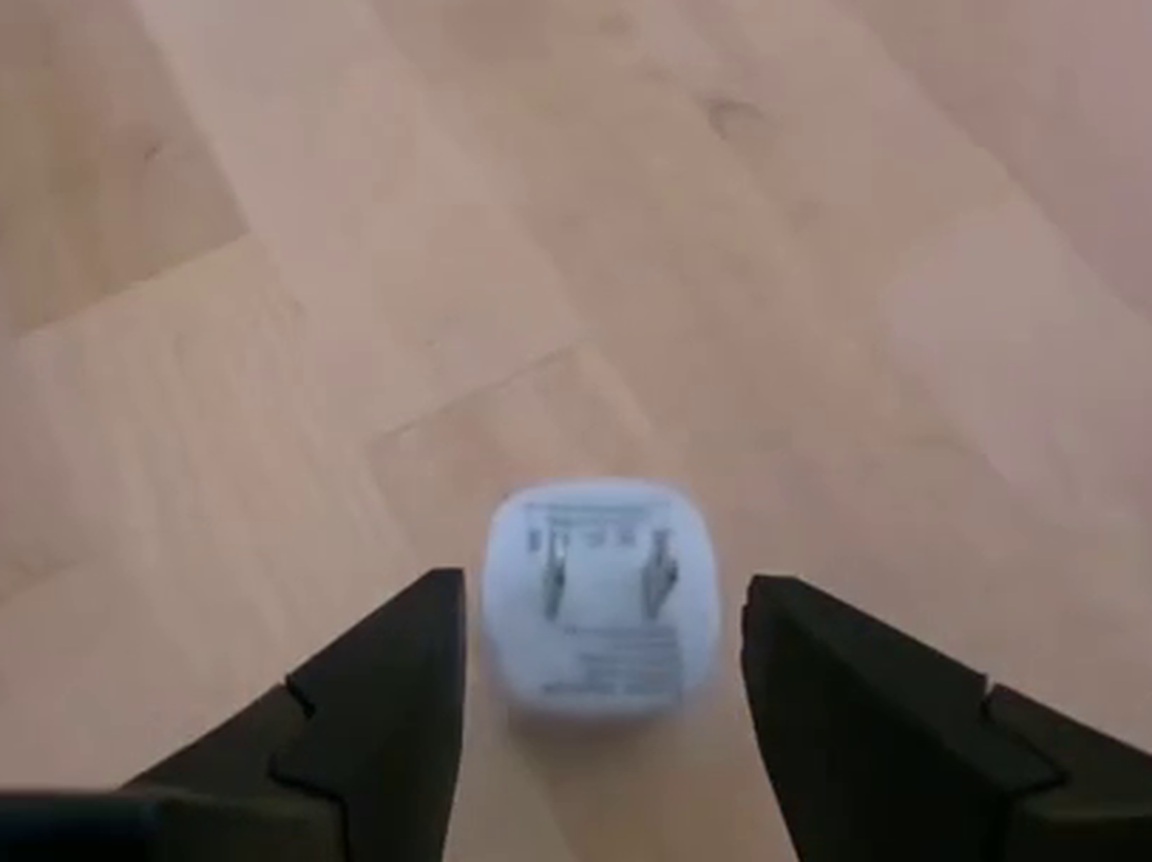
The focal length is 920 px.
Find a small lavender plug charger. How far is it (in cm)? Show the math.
Location: (583, 599)
Endpoints: (600, 480), (600, 718)
Apparent span = 718 - 480 = 238 px
Physical span ≈ 3.0 cm
Depth = focal length × physical span / apparent span = 920 × 3.0 / 238 = 11.6 cm
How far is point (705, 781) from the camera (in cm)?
13.5
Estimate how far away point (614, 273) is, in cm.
17.2
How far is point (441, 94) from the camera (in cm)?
19.1
